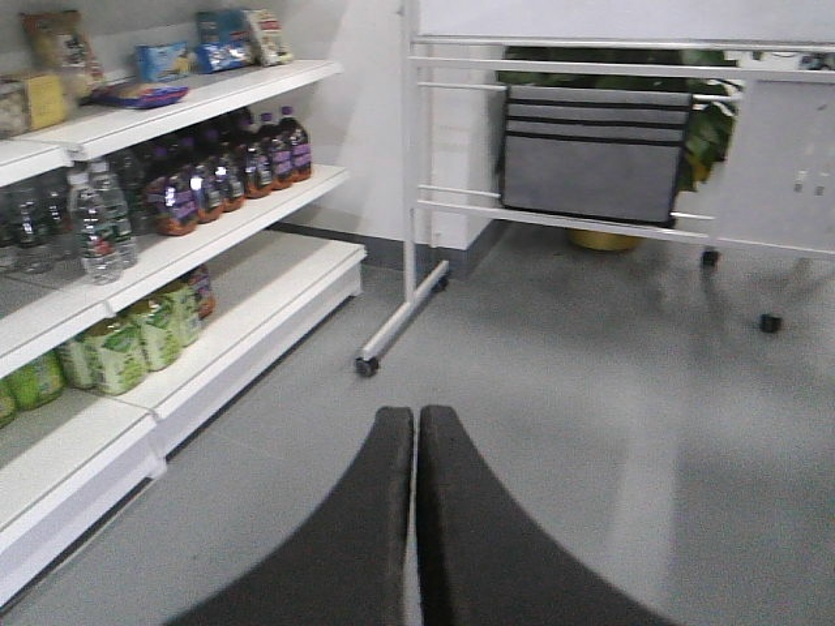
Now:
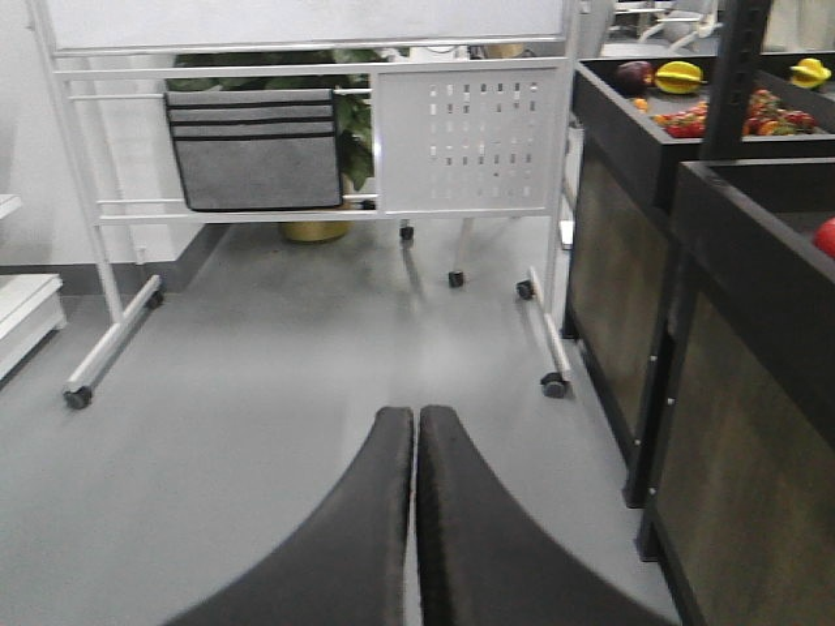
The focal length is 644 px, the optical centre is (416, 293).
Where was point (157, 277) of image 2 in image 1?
[446, 262]
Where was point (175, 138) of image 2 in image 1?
[506, 132]
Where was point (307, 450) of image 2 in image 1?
[583, 483]
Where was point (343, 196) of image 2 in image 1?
[671, 213]
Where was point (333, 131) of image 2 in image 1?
[681, 140]
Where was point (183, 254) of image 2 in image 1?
[473, 244]
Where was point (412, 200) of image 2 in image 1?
[757, 229]
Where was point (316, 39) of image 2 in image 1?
[687, 38]
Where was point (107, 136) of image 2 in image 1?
[432, 121]
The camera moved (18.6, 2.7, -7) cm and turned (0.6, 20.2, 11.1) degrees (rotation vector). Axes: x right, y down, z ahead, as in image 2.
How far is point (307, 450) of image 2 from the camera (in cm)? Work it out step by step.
Same point in image 1: (583, 483)
Lens distortion: small
Corrected for the turn = (583, 483) rotated by (-0.6, -20.2, -11.1) degrees = (387, 470)
Disparity in x = 387 - 307 = 80 px
Pixels from centre = 387 - 416 = -29 px
Depth = (focal length * move right - pixels from centre * move ahead) / disparity = (644 * 18.6 - (-29) * (-7)) / 80 = (11978.4 - 203) / 80 = 11775.4 / 80 = 147.2 cm
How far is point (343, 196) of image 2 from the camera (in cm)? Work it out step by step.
Same point in image 1: (671, 213)
Lens distortion: small
Corrected for the turn = (671, 213) rotated by (-0.6, -20.2, -11.1) degrees = (415, 202)
Disparity in x = 415 - 343 = 72 px
Pixels from centre = 415 - 416 = -1 px
Depth = (focal length * move right - pixels from centre * move ahead) / disparity = (644 * 18.6 - (-1) * (-7)) / 72 = (11978.4 - 7) / 72 = 11971.4 / 72 = 166.3 cm
